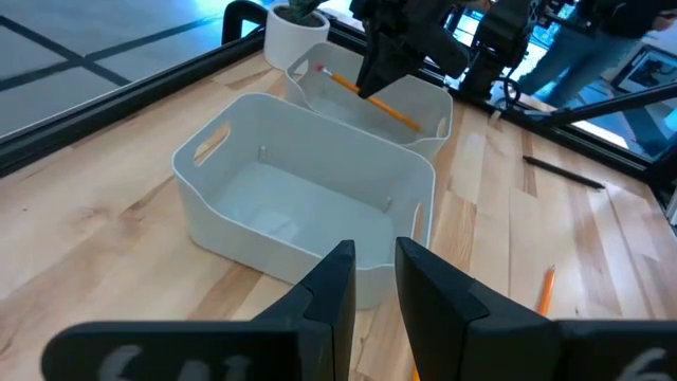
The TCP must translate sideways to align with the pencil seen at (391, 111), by 59 mm right.
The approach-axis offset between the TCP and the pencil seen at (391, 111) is 403 mm.
